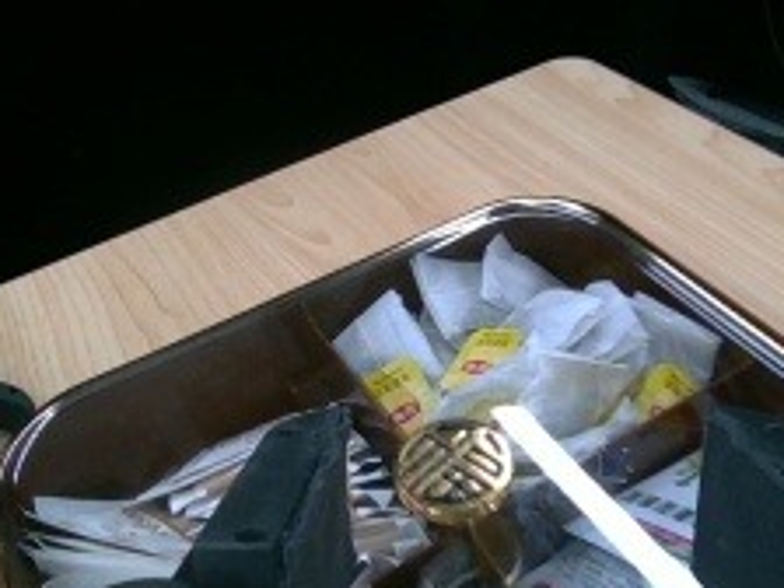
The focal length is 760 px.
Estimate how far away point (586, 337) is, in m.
0.29
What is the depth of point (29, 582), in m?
0.23
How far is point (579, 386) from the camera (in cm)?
27.4
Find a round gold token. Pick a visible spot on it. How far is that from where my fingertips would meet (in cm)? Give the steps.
Where the fingertips would meet: at (521, 453), depth ~ 11.2 cm
Round gold token: at (453, 463), depth ~ 21.2 cm
Forward = object depth - fingertip depth = 21.2 - 11.2 = 10.0 cm
Right of the fingertips ~ -1.1 cm
Down from the fingertips ~ 0.9 cm
Straight-line distance = sqrt(forward**2 + right**2 + down**2) = sqrt(10.0**2 + (-1.1)**2 + 0.9**2) = 10.1 cm
